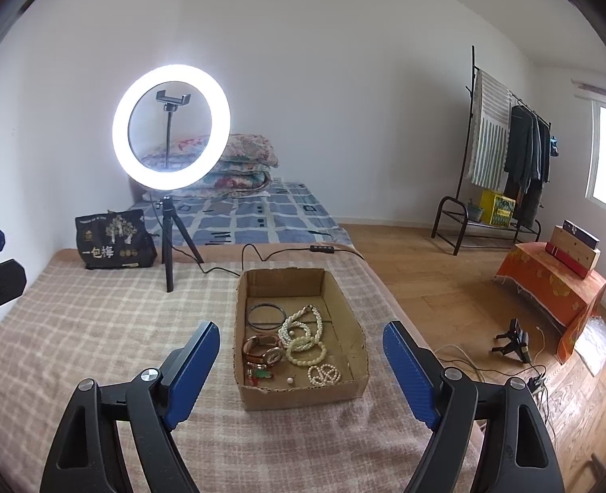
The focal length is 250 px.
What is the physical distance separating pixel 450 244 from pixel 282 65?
1.77 m

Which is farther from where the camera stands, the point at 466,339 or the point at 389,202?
the point at 389,202

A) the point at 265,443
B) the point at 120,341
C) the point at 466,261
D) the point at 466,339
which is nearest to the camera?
the point at 265,443

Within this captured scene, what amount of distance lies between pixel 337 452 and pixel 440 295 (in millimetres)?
1118

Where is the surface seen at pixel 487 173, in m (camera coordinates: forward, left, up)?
(1.483, -1.440, 0.591)

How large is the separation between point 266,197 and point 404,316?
98.5 centimetres

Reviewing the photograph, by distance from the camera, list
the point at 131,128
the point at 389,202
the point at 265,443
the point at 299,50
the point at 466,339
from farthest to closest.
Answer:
the point at 389,202 > the point at 299,50 > the point at 466,339 > the point at 131,128 > the point at 265,443

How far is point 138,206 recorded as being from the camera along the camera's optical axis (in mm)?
1054

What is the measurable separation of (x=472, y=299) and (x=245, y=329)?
1.23 meters

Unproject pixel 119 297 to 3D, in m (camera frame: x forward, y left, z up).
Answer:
(0.420, 0.398, -0.105)

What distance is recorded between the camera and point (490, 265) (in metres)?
1.48

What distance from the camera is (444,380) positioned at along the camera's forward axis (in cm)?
6.4

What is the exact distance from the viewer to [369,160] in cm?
174.1

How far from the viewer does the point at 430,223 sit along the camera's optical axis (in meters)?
2.05

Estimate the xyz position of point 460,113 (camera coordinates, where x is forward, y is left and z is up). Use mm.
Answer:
(1617, -1384, 1183)

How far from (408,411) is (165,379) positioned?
1.082 ft

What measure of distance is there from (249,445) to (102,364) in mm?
271

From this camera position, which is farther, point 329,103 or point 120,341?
point 329,103

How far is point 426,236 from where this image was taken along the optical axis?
6.068ft

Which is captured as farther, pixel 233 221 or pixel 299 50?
pixel 299 50

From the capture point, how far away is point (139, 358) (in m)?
0.30

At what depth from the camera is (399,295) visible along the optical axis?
1098 mm

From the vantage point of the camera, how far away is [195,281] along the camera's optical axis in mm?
516
